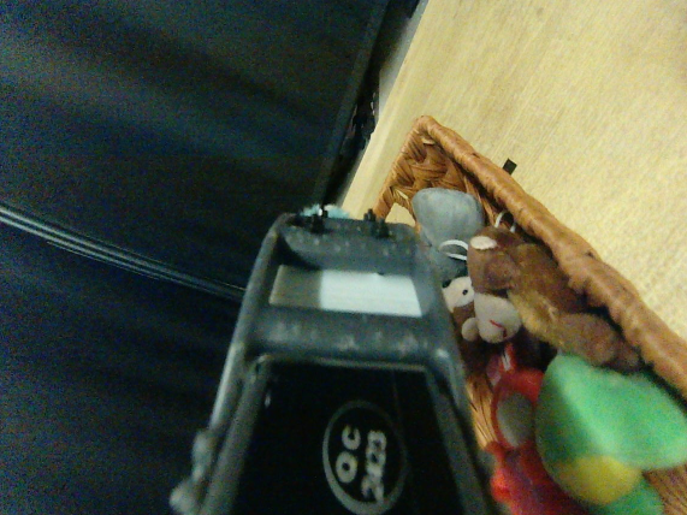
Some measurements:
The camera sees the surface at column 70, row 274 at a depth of 56.0 cm.
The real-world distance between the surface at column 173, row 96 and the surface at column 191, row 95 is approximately 2.7 cm.
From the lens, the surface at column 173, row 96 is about 51.2 cm away.
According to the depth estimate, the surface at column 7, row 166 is 49.0 cm from the camera.
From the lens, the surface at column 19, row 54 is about 43.3 cm away.
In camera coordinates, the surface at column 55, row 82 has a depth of 46.1 cm.
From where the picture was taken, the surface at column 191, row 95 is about 51.8 cm away.
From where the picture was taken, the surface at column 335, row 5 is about 51.2 cm away.
